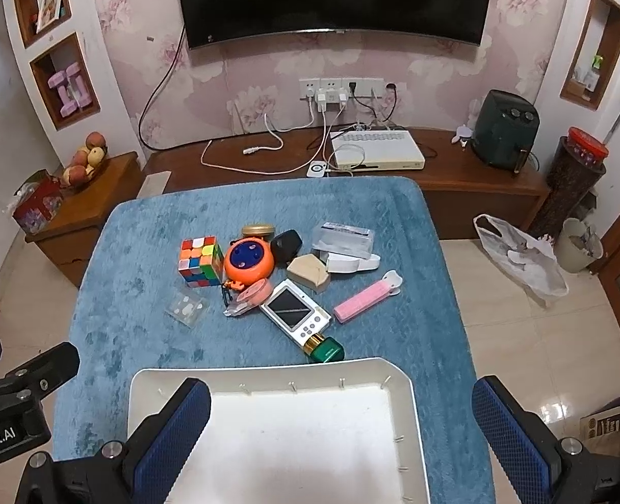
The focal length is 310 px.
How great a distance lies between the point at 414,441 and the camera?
0.255 metres

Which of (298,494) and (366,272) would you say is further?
(366,272)

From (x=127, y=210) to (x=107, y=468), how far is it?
664mm

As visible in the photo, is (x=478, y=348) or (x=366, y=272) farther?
(x=478, y=348)

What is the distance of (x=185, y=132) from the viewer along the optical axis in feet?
4.133

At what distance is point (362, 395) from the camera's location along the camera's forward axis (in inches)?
13.88

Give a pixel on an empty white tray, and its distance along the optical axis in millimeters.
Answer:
(287, 378), 326 millimeters

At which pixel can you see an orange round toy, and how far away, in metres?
[247, 258], 0.455 metres

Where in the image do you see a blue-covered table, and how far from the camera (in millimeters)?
(143, 235), 552 millimeters

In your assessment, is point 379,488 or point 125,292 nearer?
point 379,488

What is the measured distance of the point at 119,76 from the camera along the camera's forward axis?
972mm

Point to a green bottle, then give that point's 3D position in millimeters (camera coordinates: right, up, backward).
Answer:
(324, 348), at (16, -114, -362)

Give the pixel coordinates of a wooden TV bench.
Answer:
[439, 172]

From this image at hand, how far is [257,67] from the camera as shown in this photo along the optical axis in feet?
3.463

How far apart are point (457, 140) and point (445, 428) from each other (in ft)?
4.048

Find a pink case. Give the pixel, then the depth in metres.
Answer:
(366,303), 0.412 metres

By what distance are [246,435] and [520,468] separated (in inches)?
13.63

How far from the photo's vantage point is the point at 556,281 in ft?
3.278

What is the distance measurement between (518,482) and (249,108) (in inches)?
53.56

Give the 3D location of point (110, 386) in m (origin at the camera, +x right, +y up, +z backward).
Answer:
(-0.307, -0.188, -0.374)

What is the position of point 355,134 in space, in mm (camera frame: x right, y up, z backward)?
(166, 464, -1169)

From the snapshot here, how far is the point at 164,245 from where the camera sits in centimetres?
53.1

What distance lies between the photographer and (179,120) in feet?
3.949
